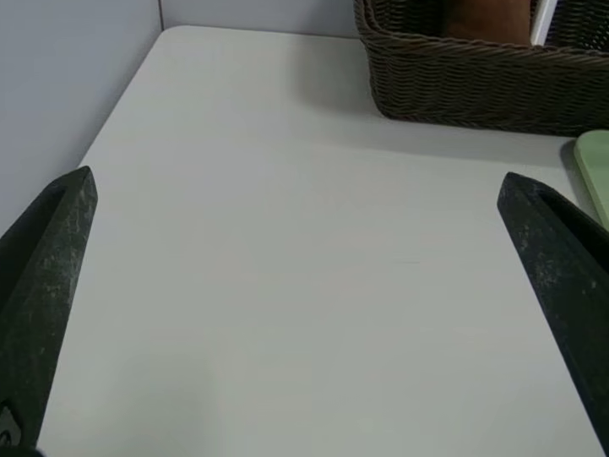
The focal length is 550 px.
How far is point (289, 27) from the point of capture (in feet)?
2.094

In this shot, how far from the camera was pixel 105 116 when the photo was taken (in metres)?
0.528

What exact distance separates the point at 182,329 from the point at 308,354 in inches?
3.24

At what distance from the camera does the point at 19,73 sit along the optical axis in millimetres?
365

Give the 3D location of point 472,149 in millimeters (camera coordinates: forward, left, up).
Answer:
(501, -150, 71)

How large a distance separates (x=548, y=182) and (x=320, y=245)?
21.1cm

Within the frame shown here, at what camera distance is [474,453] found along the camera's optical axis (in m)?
0.309

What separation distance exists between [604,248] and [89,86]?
1.552 ft

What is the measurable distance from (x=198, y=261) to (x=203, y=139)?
146mm

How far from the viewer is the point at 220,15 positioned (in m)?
0.634

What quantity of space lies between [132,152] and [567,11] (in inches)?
18.50

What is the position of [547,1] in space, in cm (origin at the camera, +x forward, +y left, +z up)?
(53.1, -23.3, 21.9)

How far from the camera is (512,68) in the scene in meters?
0.445

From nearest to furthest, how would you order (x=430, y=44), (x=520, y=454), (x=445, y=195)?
(x=520, y=454), (x=430, y=44), (x=445, y=195)

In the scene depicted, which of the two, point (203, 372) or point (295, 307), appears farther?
point (295, 307)

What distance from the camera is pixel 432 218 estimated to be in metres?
0.435

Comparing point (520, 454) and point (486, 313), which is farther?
point (486, 313)

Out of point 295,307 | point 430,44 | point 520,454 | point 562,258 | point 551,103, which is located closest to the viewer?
point 562,258

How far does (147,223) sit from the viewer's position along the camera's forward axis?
0.412 metres

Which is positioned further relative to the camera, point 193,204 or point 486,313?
point 193,204

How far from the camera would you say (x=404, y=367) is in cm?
34.3

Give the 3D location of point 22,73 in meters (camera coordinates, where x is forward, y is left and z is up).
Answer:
(0.370, 0.203, 0.112)

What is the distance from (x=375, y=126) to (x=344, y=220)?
0.438 feet
